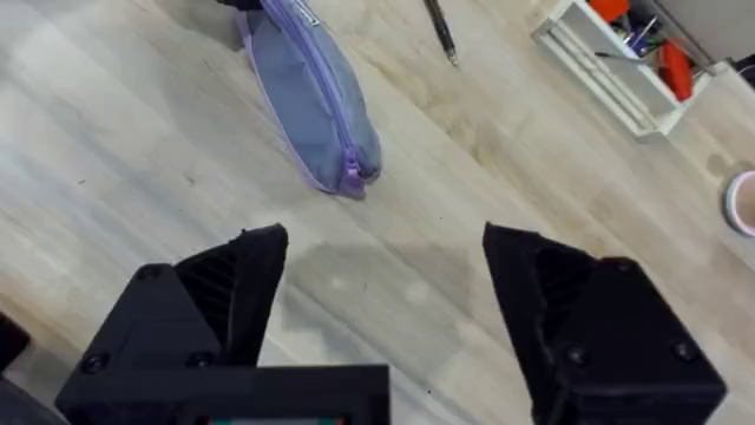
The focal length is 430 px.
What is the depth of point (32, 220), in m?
0.397
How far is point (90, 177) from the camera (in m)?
0.407
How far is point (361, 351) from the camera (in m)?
0.444
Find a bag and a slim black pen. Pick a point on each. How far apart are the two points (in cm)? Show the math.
Bag: at (304, 74), depth ≈ 35.6 cm
Slim black pen: at (446, 46), depth ≈ 46.8 cm
Difference in the image plane ≈ 14.8 cm
Depth difference = 46.8 − 35.6 = 11.2 cm
Distance = √(difference in the image plane² + depth difference²) = √(14.8² + 11.2²) = 18.6 cm
